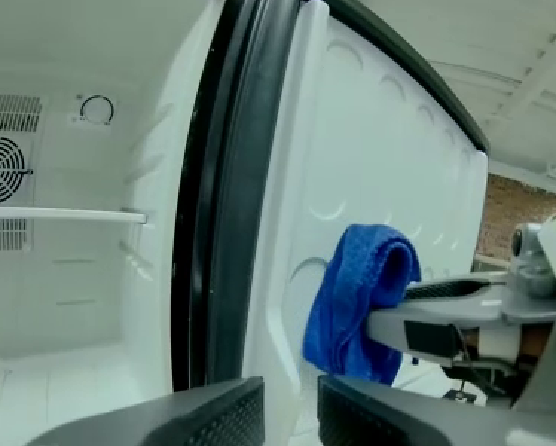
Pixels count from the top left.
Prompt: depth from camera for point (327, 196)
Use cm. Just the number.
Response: 16.6

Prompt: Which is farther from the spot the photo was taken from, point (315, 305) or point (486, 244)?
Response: point (486, 244)

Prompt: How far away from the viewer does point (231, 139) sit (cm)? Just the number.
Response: 12.3

